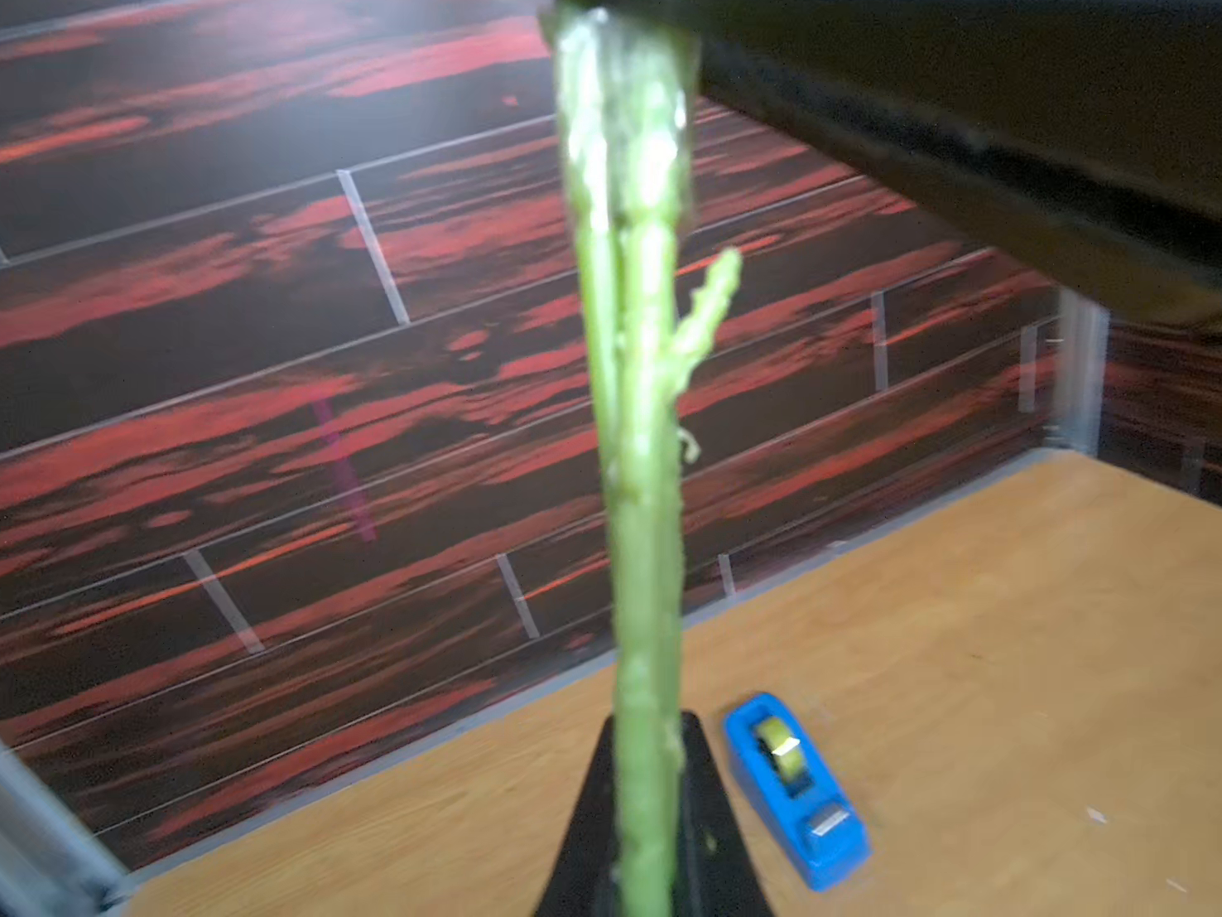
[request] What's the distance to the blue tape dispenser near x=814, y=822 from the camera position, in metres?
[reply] Depth: 0.371 metres.
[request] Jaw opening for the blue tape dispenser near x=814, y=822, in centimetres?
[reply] My estimate is 5.7 centimetres.
